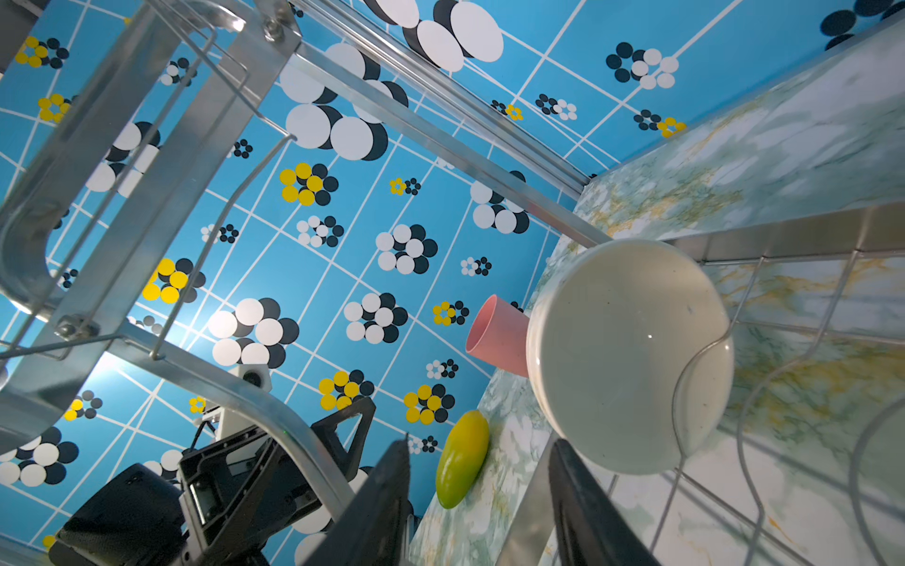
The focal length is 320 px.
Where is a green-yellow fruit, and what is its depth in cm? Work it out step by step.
Location: (462, 458)
Edges: (442, 452), (481, 467)
Size in the image = sqrt((481 - 442)^2 + (467 - 452)^2) = 42 px
Physical size: about 5.7 cm
Distance from the camera = focal length * physical size / size in the image = 320 * 5.7 / 42 = 43.4 cm
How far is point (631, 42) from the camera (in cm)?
37.9
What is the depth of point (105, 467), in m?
0.57
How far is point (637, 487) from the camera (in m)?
0.23
